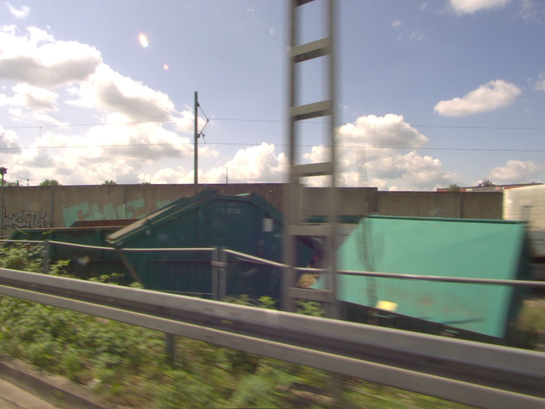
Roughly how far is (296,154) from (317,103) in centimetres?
35

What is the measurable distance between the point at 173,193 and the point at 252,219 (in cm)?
1941

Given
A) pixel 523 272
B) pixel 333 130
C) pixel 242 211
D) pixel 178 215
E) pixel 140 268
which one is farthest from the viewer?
pixel 242 211

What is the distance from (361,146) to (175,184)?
865 inches

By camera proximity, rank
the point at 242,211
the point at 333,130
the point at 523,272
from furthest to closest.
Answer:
the point at 242,211
the point at 523,272
the point at 333,130

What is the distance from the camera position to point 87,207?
24.2m

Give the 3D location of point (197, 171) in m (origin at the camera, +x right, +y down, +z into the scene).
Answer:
(-3.67, -1.56, 16.12)

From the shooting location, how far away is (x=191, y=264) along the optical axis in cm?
490

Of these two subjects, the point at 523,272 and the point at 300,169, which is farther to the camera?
the point at 523,272

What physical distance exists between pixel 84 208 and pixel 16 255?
2040cm

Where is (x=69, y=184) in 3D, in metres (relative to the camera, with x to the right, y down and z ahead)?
(-15.39, -1.42, 24.44)

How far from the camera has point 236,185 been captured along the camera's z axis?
23.4m

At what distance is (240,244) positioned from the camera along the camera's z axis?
5322 mm

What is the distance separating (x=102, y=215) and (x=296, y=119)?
992 inches

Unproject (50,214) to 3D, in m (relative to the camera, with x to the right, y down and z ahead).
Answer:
(-17.02, 0.74, 24.58)

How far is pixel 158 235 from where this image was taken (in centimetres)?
472

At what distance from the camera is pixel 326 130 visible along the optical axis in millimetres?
2164

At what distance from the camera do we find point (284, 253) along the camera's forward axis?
5.70 meters

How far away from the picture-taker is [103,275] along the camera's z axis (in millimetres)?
6421

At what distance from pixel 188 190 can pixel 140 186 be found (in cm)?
363

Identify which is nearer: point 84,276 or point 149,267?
point 149,267

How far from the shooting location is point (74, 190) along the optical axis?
80.0 feet

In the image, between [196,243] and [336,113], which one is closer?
[336,113]
